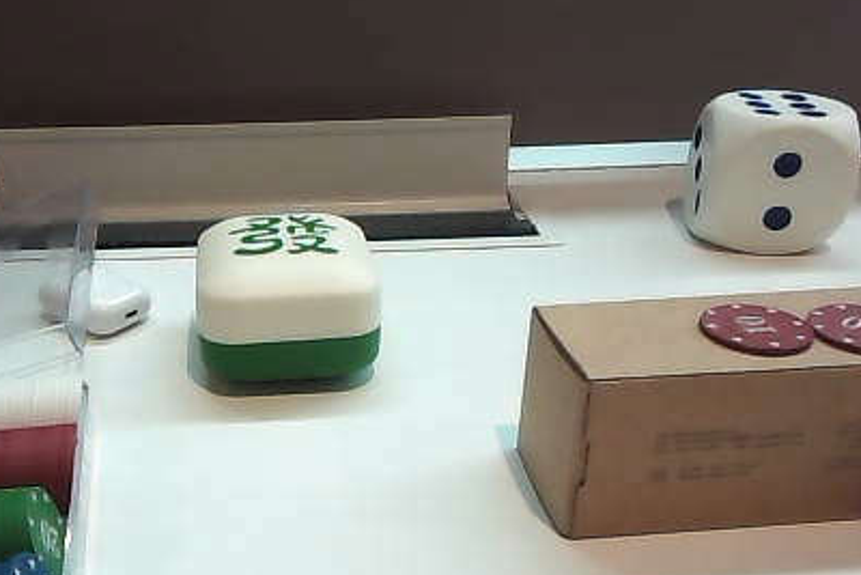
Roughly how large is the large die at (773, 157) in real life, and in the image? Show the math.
Real span ≈ 10.0 cm
Opposite edges: (763, 252), (781, 91)
Apparent span = √((781 − 763)² + (252 − 91)²) = 162 px
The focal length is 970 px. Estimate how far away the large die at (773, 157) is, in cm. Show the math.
Depth = focal length × real span ÷ apparent span = 970 × 10.0 ÷ 162 = 59.9 cm
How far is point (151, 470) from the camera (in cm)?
41.5
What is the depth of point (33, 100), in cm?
71.7
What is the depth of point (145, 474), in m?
0.412
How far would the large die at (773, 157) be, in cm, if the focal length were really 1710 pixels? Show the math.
Depth = focal length × real span ÷ apparent span = 1710 × 10.0 ÷ 162 = 105.6 cm
